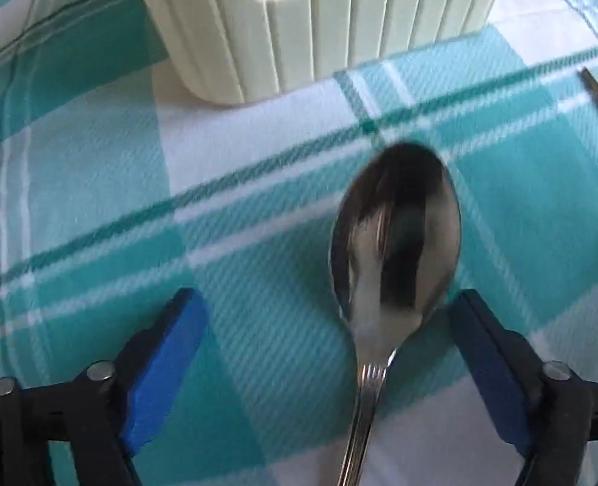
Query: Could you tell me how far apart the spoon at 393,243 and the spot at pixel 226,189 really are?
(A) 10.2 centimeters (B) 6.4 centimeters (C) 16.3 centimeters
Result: (B) 6.4 centimeters
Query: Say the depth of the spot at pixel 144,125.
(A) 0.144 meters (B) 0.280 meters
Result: (A) 0.144 meters
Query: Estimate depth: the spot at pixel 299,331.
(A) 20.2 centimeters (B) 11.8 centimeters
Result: (B) 11.8 centimeters
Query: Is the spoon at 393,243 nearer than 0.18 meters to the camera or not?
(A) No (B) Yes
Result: (B) Yes
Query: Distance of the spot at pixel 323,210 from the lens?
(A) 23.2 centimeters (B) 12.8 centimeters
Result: (B) 12.8 centimeters
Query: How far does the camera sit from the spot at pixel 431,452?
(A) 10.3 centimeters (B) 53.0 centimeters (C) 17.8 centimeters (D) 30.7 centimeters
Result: (A) 10.3 centimeters
